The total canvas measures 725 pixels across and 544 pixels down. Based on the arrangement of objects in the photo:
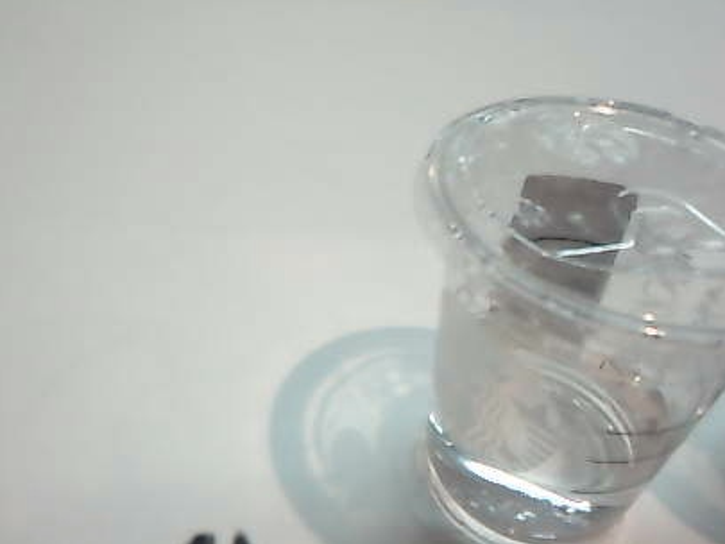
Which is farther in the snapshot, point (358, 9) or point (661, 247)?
point (358, 9)

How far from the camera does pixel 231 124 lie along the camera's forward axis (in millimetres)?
406

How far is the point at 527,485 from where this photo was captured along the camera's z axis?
215 millimetres

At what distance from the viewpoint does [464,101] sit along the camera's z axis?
45.3 cm

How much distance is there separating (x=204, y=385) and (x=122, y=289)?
5.9cm

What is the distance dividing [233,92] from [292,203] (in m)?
0.10

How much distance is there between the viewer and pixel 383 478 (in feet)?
0.84

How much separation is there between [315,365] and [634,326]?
0.464 ft

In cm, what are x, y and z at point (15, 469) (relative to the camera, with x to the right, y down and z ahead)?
(-10.4, 5.9, 24.0)

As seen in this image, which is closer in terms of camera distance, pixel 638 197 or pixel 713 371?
pixel 713 371

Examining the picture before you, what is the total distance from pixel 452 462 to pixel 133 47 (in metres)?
0.33

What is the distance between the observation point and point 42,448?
247 mm

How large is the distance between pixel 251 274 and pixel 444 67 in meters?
0.22

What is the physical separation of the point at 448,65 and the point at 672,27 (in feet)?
0.60

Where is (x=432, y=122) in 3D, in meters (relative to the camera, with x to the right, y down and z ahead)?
(0.037, -0.079, 0.431)

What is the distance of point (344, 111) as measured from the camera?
0.43 m

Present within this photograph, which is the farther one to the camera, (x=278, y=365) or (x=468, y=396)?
(x=278, y=365)

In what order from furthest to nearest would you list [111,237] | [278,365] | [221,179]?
[221,179], [111,237], [278,365]

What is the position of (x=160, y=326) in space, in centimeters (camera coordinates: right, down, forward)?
(-7.4, 2.0, 29.2)

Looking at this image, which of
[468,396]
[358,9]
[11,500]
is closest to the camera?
[468,396]

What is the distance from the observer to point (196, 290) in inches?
12.17

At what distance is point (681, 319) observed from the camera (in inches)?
7.08

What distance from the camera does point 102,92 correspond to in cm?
41.4
